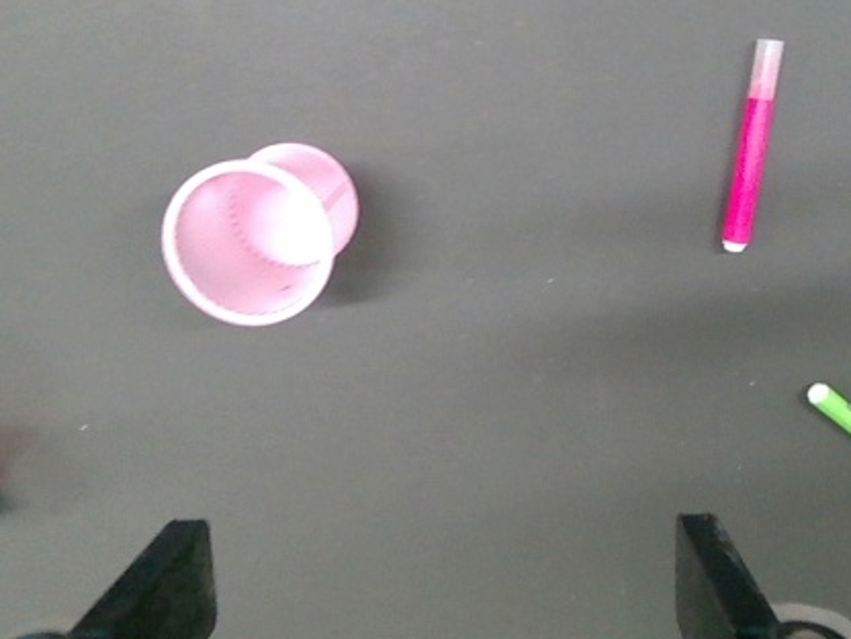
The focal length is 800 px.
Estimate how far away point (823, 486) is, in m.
0.571
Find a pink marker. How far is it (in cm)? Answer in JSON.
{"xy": [751, 148], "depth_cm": 49.5}
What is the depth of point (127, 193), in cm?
51.2
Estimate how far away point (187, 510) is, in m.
0.579
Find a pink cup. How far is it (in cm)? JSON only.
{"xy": [256, 228], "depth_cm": 50.8}
